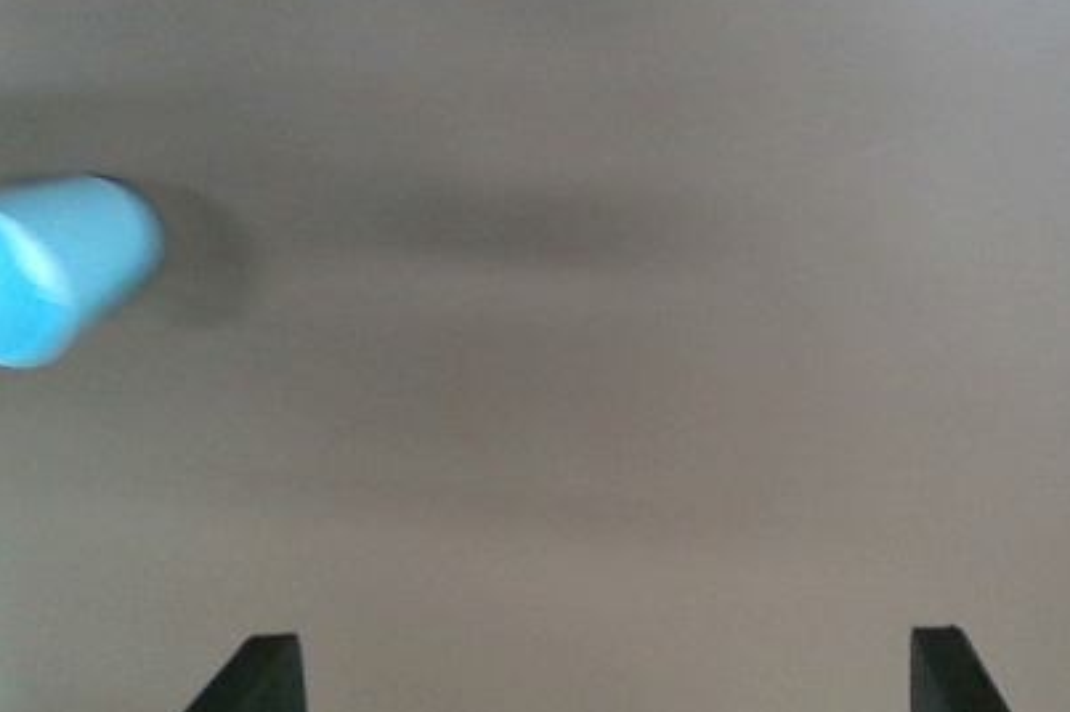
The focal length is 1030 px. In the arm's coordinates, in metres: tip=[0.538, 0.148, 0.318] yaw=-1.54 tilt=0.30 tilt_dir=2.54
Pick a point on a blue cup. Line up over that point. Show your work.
Blue cup: pixel (11, 269)
Going straight down, the gripper lands at: (775, 151)
Offset right in the picture ~ -0.351 m
Offset up in the picture ~ -0.051 m
Picture right, in the arm's axes = (cos(yaw), sin(yaw)) = (cos(-1.54), sin(-1.54)) = (0.031, -1.000)
Picture up, in the arm's axes = (-sin(yaw), cos(yaw)) = (1.000, 0.031)
Move = offset right * picture right + offset up * picture up = -0.351 * (0.031, -1.000) + (-0.051) * (1.000, 0.031) = (-0.062, 0.349) m
New position = tip + move = (0.538, 0.148) + (-0.062, 0.349) = (0.476, 0.497) m
Distance to move = sqrt((-0.062)**2 + 0.349**2) = 0.354 m
Lined up before moving (within 0.02 m)? 0.354 >= 0.02, so no
